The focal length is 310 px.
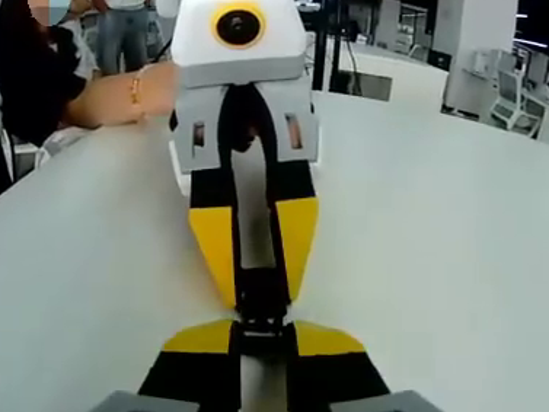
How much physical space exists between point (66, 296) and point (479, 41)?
4982 mm

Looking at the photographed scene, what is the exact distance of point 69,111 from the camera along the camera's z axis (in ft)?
1.094

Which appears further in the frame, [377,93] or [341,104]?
[377,93]

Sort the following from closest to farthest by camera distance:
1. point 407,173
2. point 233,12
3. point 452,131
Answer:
point 233,12 → point 407,173 → point 452,131

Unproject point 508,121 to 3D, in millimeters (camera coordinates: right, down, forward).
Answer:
(2312, -789, 2275)

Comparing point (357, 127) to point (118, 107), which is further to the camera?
point (357, 127)

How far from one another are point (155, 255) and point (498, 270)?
23.5 centimetres

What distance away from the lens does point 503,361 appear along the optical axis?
115 mm

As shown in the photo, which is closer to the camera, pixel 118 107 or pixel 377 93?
pixel 118 107

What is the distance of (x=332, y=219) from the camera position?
0.714ft

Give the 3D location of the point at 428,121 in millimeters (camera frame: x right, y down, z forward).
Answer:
(273, -146, 477)

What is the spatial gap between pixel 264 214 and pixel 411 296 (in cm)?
11.3

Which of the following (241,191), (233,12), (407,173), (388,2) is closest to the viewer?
(233,12)

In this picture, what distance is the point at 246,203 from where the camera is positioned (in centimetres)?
22.5

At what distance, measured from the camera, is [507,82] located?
2.274m

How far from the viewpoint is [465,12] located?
121.30 inches

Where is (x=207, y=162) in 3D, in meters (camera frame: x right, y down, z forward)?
(-0.034, -0.022, 0.152)

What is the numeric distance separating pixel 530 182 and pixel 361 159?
26.6cm

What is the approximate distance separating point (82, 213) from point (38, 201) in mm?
53

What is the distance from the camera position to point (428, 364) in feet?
0.396

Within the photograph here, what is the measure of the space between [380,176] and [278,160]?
163mm

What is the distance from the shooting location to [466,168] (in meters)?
0.324

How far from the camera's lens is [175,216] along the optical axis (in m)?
0.204
